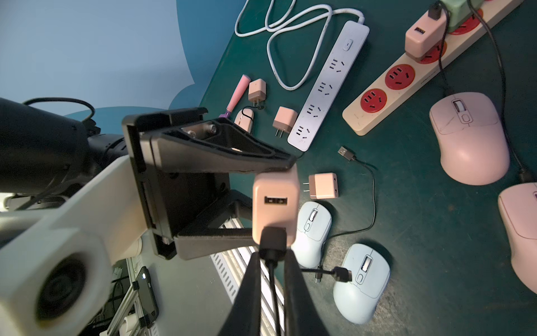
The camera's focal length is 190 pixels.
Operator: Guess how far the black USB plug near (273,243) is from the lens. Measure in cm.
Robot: 9.1 cm
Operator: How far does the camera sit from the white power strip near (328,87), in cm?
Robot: 34.1 cm
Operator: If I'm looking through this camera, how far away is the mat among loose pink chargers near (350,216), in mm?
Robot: 318 mm
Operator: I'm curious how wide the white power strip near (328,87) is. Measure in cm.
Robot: 4.5 cm
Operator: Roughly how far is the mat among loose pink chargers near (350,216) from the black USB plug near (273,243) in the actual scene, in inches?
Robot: 10.6 in
